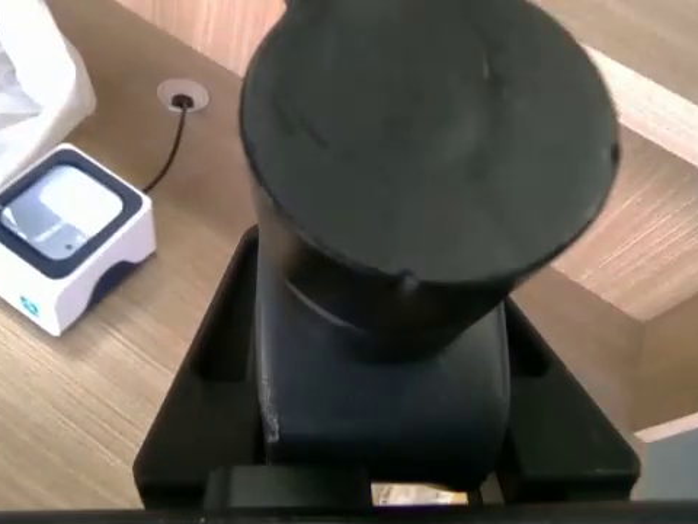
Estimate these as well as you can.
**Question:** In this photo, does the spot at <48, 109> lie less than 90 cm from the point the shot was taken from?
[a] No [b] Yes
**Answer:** b

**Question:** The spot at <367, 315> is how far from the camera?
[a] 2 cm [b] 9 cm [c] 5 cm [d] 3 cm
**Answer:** c

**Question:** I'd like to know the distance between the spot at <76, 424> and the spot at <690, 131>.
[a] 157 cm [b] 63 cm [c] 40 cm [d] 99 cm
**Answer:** c

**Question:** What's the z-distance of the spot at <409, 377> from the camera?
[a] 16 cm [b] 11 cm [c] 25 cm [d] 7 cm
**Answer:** d

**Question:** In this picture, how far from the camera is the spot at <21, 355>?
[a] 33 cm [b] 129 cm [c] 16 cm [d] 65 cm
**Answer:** a

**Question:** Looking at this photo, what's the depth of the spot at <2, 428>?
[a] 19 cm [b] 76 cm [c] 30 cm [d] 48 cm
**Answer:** c

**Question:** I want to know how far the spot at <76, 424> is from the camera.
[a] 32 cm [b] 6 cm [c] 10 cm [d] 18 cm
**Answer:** a

